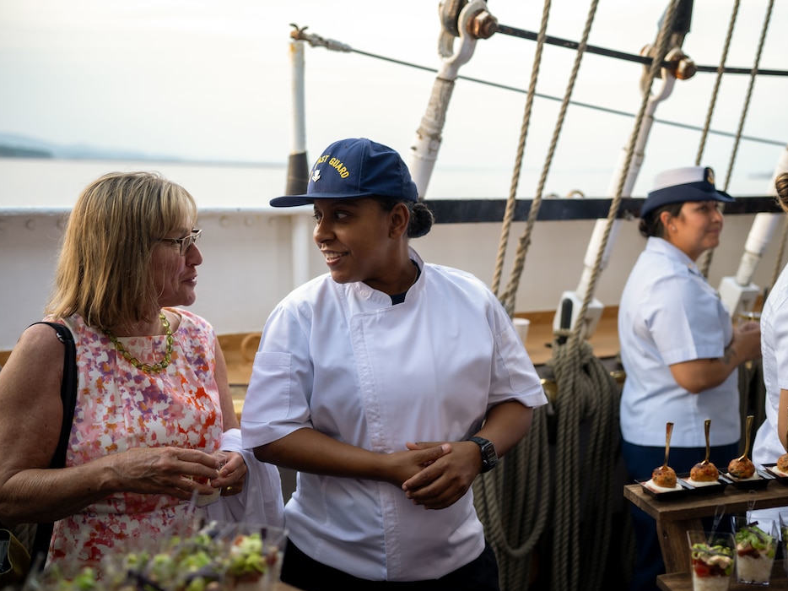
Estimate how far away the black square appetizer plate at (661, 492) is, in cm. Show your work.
Endpoints: (642, 488), (690, 491)
Real size ≈ 9.0 cm
Size in the image = √((690 − 642)² + (491 − 488)²) = 48 px
Focal length ≈ 800 px
Distance from the camera = focal length × real size / size in the image = 800 × 9.0 / 48 = 150.0 cm
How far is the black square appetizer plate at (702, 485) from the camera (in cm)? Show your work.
Endpoints: (678, 482), (725, 485)
Real size ≈ 9.1 cm
Size in the image = √((725 − 678)² + (485 − 482)²) = 47 px
Distance from the camera = focal length × real size / size in the image = 800 × 9.1 / 47 = 154.9 cm
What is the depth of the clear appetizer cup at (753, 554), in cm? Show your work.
Endpoints: (756, 522), (756, 585)
Real size ≈ 11.2 cm
Size in the image = 585 − 522 = 63 px
Distance from the camera = focal length × real size / size in the image = 800 × 11.2 / 63 = 142.2 cm
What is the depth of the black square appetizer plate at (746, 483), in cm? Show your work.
Endpoints: (720, 480), (769, 474)
Real size ≈ 9.6 cm
Size in the image = √((769 − 720)² + (480 − 474)²) = 49 px
Distance from the camera = focal length × real size / size in the image = 800 × 9.6 / 49 = 156.7 cm
